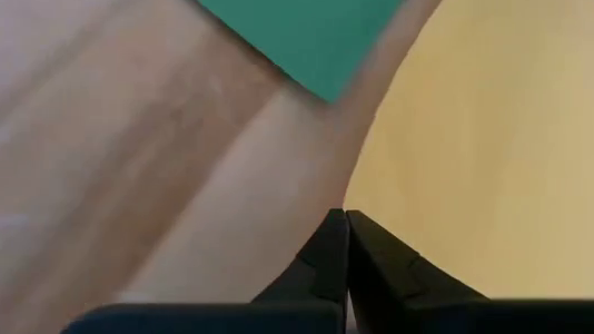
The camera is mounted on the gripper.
Please report the distance between the lens and the surface at (147,32).
It's about 0.127 metres away.
Under 0.025 metres from the camera, the surface at (239,311)? Write 1 for yes and 0 for no.
0
The surface at (392,138) is further than the surface at (90,10) by how much?
By about 0.035 metres.
Let me know the depth of the surface at (307,167).
Estimated at 0.141 metres.
Straight-line distance, the surface at (239,311) to the surface at (227,149)?
Somewhere around 0.100 metres.
